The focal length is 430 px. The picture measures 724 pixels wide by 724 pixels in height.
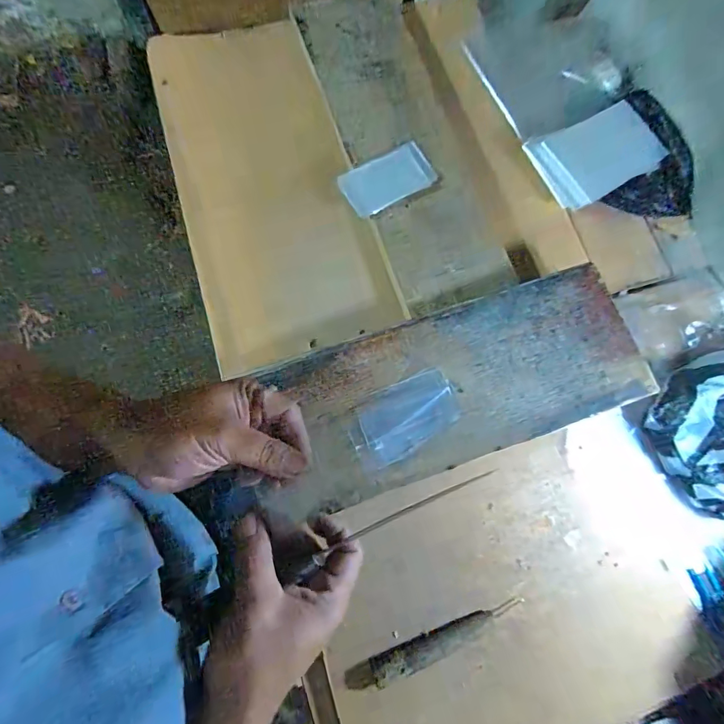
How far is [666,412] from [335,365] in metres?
0.410

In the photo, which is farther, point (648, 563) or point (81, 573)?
point (648, 563)

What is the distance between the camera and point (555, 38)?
0.741 m

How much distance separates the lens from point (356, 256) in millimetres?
560

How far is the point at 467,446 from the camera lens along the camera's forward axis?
48.2cm

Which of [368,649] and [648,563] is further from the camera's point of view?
[648,563]

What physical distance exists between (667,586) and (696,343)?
1.043 ft

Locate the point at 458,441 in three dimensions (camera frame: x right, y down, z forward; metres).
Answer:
(0.109, 0.090, 0.482)

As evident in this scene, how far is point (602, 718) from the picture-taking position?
1.475 feet

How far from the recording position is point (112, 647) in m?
0.238

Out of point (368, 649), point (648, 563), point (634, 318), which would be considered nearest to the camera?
point (368, 649)

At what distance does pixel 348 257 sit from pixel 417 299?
0.346 feet

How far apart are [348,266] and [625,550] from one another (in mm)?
490

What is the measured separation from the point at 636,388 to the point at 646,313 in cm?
16.6

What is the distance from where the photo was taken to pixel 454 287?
0.552 metres

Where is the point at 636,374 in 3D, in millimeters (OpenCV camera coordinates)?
(324, 15, 503)

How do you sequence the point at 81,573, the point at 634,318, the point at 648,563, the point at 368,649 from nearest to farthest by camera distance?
1. the point at 81,573
2. the point at 368,649
3. the point at 648,563
4. the point at 634,318

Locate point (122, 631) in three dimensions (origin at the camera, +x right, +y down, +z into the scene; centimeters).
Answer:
(-13.8, 15.5, 24.5)

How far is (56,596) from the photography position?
0.231 m

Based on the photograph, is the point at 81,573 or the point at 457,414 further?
the point at 457,414

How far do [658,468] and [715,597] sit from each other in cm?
16.0

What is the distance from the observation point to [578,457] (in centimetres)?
53.8

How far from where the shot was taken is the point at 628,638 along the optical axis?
48.4 cm
